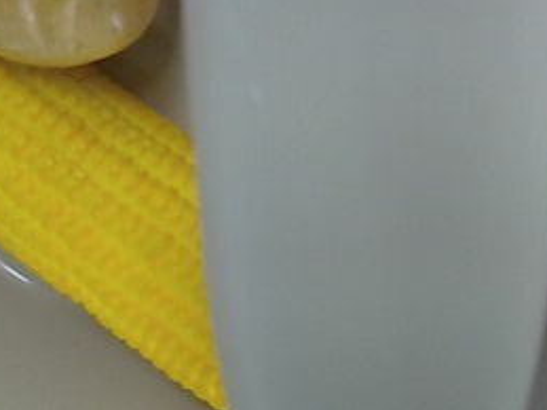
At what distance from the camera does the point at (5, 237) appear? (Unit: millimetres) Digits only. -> 227
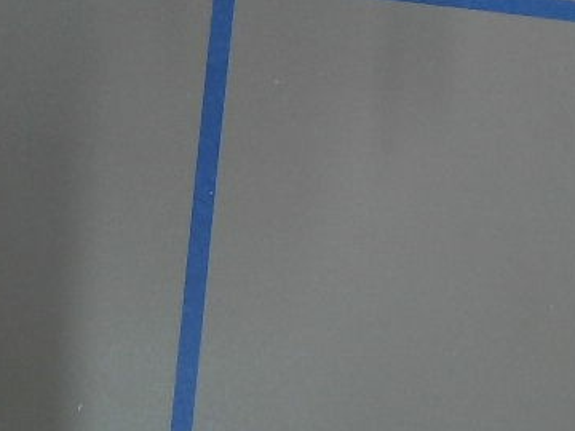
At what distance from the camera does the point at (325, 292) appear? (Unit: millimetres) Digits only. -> 349
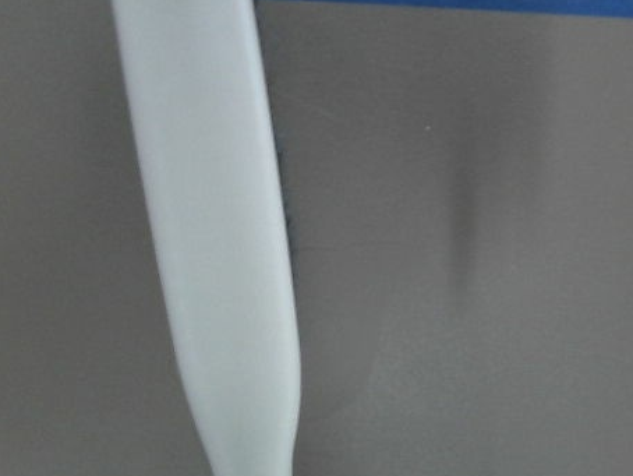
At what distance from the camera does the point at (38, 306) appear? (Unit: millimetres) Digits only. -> 240
